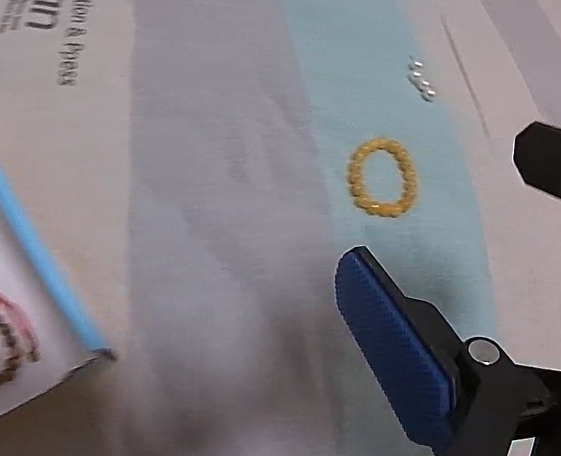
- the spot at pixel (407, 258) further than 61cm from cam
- nope
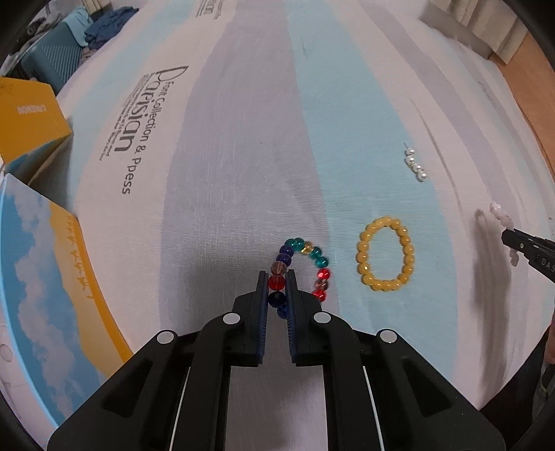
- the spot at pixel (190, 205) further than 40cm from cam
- nope
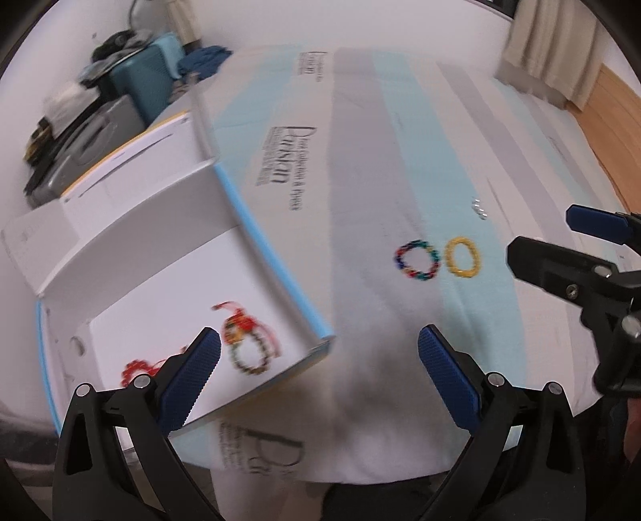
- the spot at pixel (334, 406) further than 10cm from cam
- yep
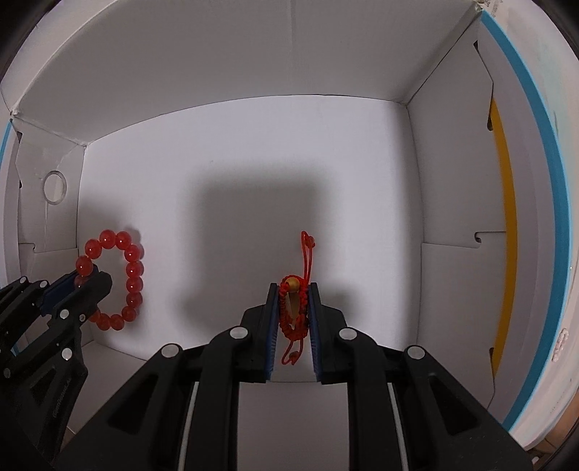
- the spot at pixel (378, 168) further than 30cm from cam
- nope
